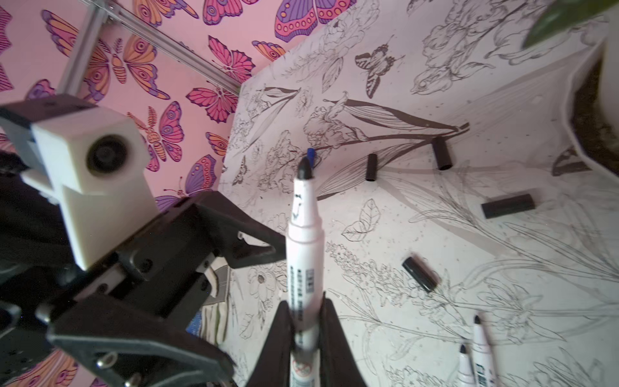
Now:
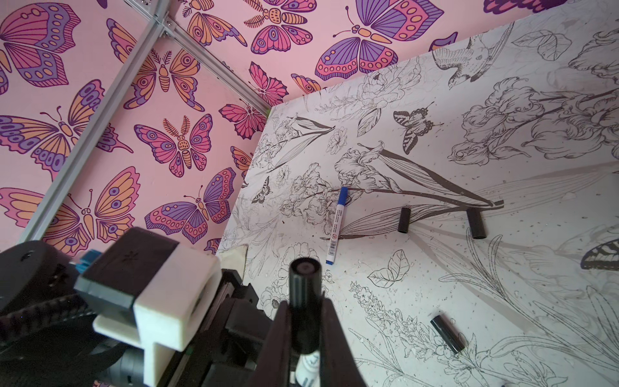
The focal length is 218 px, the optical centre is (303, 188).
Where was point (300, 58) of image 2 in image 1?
[256, 20]
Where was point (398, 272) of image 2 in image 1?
[370, 222]
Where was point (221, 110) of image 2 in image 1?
[188, 96]
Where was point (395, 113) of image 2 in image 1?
[356, 58]
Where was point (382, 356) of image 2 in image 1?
[360, 309]
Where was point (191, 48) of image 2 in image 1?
[142, 31]
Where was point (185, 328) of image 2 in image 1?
moved
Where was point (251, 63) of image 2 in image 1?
[209, 37]
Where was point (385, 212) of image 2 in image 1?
[354, 164]
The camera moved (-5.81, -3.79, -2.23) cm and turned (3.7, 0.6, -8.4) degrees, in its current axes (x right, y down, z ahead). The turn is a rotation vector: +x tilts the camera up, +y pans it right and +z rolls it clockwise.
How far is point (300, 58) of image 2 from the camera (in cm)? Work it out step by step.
Match in image 1: (256, 20)
Lens distortion: small, but non-square pixels can throw off triangulation
Depth by eye ≈ 57.0 cm
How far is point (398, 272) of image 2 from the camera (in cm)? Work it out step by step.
Match in image 1: (370, 222)
Lens distortion: small
Without the rotation = (370, 222) rotated by (-3.7, -0.6, 8.4) degrees = (362, 246)
Parallax in x = 362 - 398 = -36 px
Pixels from centre = 362 - 303 = 59 px
Depth = (focal length × move right - pixels from centre × move ahead) / parallax = (218 × (-5.81) - 59 × (-2.23)) / (-36) = (-1266.58 - (-131.57)) / (-36) = -1135.01 / (-36) = 31.5 cm
